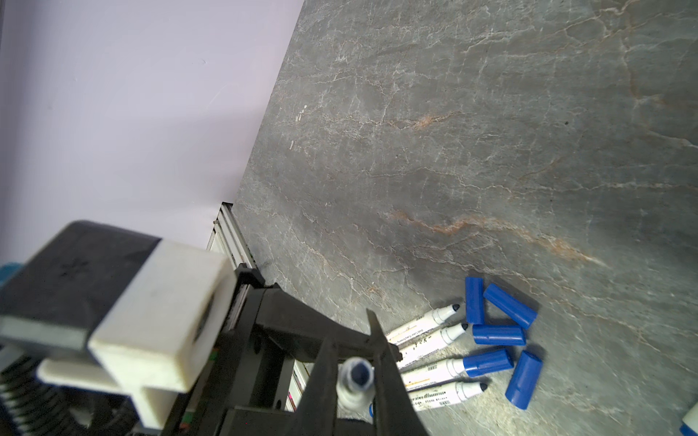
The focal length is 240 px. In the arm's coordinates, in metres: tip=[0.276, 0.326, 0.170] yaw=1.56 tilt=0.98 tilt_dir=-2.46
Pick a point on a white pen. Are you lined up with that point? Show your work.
White pen: pixel (434, 317)
Where the gripper would land if it went straight down: (474, 307)
Error right in the picture ~ -0.034 m
Error up in the picture ~ -0.010 m
Picture right, in the arm's axes = (cos(yaw), sin(yaw)) = (cos(1.56), sin(1.56)) = (0.011, 1.000)
Picture up, in the arm's axes = (-sin(yaw), cos(yaw)) = (-1.000, 0.011)
Move = error right * picture right + error up * picture up = -0.034 * (0.011, 1.000) + (-0.010) * (-1.000, 0.011) = (0.010, -0.034) m
Target = tip + move = (0.276, 0.326) + (0.010, -0.034) = (0.286, 0.292) m
Length of the move = sqrt(0.010**2 + (-0.034)**2) = 0.035 m
Lined up (within 0.02 m)? 0.035 >= 0.02, so no
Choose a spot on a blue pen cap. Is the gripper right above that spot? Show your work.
Blue pen cap: pixel (473, 283)
Where the gripper would land if it went straight down: (474, 307)
Error right in the picture ~ 0.001 m
Error up in the picture ~ 0.017 m
Picture right, in the arm's axes = (cos(yaw), sin(yaw)) = (cos(1.56), sin(1.56)) = (0.011, 1.000)
Picture up, in the arm's axes = (-sin(yaw), cos(yaw)) = (-1.000, 0.011)
Move = error right * picture right + error up * picture up = 0.001 * (0.011, 1.000) + 0.017 * (-1.000, 0.011) = (-0.017, 0.001) m
Target = tip + move = (0.276, 0.326) + (-0.017, 0.001) = (0.259, 0.327) m
Length of the move = sqrt((-0.017)**2 + 0.001**2) = 0.017 m
Lined up (within 0.02 m)? 0.017 < 0.02, so yes
